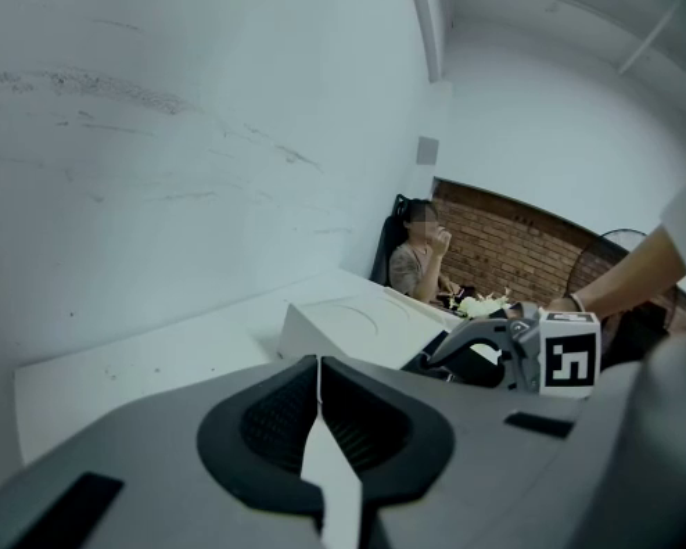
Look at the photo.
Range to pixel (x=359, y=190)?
~0.700 m.

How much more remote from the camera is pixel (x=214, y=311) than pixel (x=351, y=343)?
~0.079 m.

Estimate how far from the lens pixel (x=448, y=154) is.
~1.412 m.

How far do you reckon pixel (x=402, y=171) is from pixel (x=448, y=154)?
~0.570 m.

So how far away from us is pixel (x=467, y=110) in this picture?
~1.269 m.

